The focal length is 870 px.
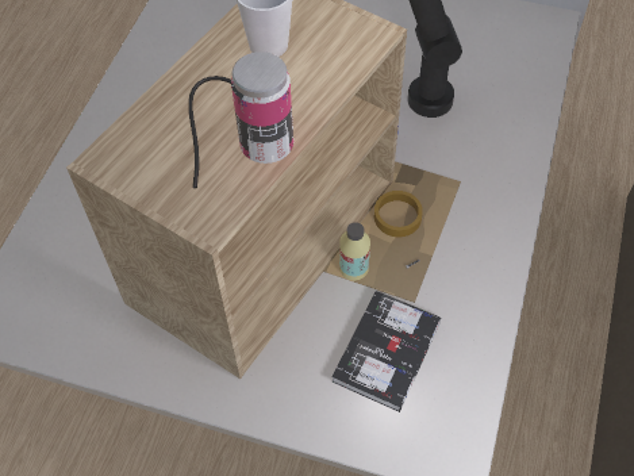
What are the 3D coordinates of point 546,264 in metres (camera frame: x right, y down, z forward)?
(0.624, 0.071, 2.358)

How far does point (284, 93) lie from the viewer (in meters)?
1.12

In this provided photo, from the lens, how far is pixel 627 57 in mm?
2759

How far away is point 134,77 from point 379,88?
0.63 meters

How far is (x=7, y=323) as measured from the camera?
1.56m

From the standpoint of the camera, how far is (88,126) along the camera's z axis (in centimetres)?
180.1

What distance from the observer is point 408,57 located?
74.42 inches

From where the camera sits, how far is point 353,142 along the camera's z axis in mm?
1496

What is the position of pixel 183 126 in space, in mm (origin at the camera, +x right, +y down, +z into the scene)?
(-196, -163, 1265)

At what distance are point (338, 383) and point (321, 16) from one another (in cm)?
61.2

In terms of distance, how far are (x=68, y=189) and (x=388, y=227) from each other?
25.10 inches

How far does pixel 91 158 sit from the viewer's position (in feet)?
4.05

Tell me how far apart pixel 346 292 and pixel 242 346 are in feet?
0.70

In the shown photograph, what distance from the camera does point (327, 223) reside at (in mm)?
1646

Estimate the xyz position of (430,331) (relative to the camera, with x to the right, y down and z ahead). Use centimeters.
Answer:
(19.7, 16.3, 151.3)

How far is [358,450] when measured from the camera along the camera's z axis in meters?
1.43

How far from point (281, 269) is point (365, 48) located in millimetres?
456

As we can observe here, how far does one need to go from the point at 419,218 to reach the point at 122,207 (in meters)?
0.63
